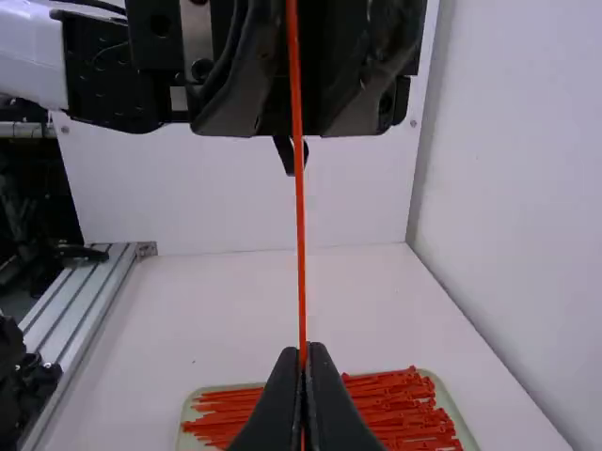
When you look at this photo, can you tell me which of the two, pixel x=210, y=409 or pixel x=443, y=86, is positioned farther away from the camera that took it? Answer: pixel x=443, y=86
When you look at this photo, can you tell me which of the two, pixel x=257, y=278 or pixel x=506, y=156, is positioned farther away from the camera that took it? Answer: pixel x=257, y=278
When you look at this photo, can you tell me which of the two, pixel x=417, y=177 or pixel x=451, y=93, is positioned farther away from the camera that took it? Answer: pixel x=417, y=177
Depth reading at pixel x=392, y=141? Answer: 84 cm
